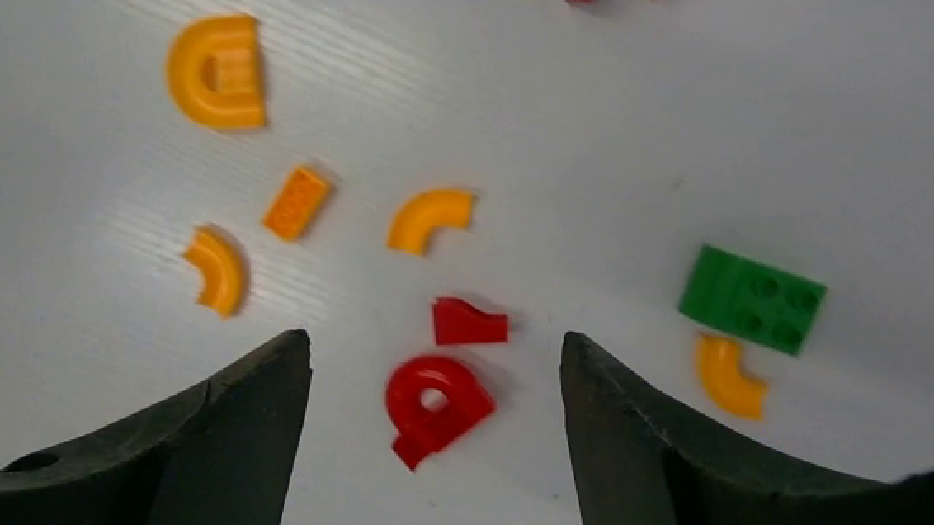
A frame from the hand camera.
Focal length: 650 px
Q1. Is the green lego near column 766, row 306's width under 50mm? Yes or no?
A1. yes

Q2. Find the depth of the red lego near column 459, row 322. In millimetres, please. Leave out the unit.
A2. 278

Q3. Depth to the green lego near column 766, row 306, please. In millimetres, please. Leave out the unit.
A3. 258

